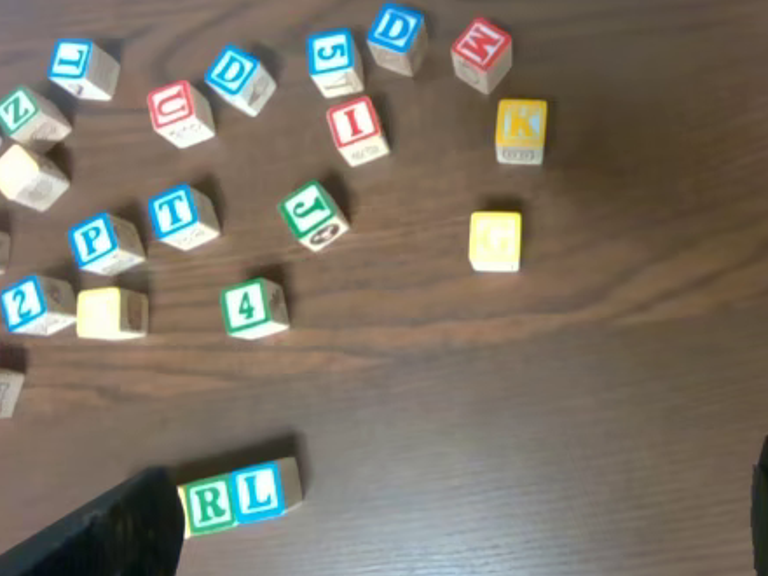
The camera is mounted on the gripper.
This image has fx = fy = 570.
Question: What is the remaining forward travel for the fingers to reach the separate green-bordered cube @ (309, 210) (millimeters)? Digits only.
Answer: 276

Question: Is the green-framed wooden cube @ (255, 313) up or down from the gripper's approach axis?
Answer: down

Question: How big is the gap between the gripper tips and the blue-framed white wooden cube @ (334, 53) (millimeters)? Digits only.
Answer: 350

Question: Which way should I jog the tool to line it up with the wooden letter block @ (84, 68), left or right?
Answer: left

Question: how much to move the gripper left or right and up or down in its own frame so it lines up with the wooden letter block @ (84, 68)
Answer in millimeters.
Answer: left: 262, up: 52

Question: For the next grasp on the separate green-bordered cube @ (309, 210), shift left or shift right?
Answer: left

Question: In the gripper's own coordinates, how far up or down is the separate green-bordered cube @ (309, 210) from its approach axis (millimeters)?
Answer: down: 29

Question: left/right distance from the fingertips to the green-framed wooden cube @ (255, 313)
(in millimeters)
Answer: left: 122

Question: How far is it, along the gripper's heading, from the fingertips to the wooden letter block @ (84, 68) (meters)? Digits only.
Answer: 0.355

